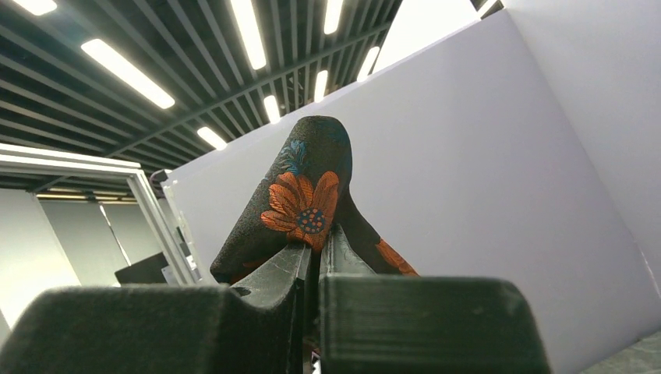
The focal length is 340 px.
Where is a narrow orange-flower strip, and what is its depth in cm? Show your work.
Position in the image: (302, 214)
Opposite edges: (270, 195), (333, 214)
Apparent size = sqrt((333 - 270)^2 + (214 - 195)^2) = 66 px
Physical size: about 2.5 cm
Distance from the camera = focal length * physical size / apparent size = 340 * 2.5 / 66 = 12.9 cm
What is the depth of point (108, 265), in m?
3.914
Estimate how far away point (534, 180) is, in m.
0.847
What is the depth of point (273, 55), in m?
3.415
